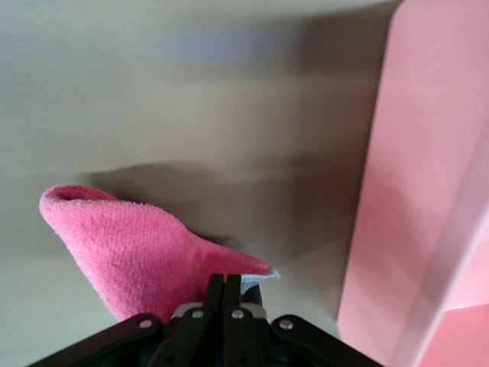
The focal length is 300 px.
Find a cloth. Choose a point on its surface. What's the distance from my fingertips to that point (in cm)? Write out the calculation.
Where the fingertips would meet: at (226, 292), depth: about 16.4 cm
Cloth: at (130, 256), depth: about 15.8 cm
Forward = object depth - fingertip depth = 15.8 - 16.4 = -0.6 cm
Right of the fingertips: about -5.1 cm
Down from the fingertips: about -2.1 cm
Total distance = sqrt(forward^2 + right^2 + down^2) = sqrt((-0.6)^2 + (-5.1)^2 + (-2.1)^2) = 5.5 cm
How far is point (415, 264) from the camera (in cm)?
16.1
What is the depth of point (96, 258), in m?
0.154
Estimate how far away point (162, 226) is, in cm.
17.4
